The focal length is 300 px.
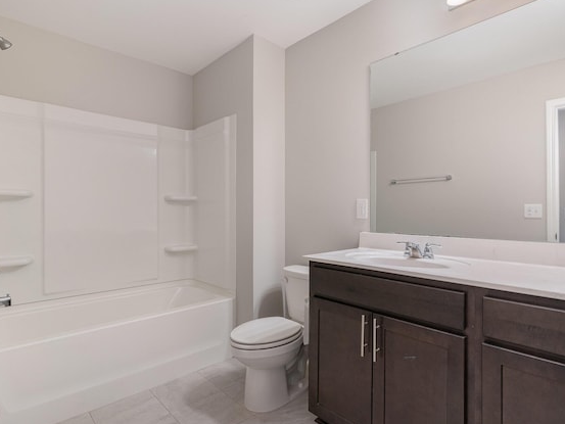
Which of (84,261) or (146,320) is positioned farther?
(84,261)

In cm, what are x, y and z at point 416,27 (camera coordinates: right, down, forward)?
(79, -109, 178)

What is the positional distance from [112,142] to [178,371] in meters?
1.90

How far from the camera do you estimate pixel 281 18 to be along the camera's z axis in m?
2.18

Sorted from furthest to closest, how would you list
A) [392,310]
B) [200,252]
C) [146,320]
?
[200,252] > [146,320] > [392,310]

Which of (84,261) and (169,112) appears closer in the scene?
(84,261)

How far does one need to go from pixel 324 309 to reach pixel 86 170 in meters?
2.18

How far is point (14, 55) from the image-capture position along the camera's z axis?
2250 mm

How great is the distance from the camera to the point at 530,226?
1.40m

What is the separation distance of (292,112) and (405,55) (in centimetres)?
95

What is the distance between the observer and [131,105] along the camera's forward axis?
9.18 ft

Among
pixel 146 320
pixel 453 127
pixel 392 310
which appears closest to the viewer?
pixel 392 310

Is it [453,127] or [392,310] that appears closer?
[392,310]

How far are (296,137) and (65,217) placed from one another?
6.23 feet

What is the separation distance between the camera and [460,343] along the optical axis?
1.08 m

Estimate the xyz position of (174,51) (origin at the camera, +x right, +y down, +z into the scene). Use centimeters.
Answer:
(-94, -140, 267)

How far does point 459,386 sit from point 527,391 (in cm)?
20

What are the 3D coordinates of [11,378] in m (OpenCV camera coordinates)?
(-1.40, 0.86, 1.60)

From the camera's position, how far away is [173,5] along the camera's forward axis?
2059 millimetres

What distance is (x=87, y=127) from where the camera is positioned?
247 cm

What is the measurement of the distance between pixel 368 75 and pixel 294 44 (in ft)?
2.66

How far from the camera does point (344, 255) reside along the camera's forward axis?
5.44 feet

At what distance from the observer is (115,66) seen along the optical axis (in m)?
2.70
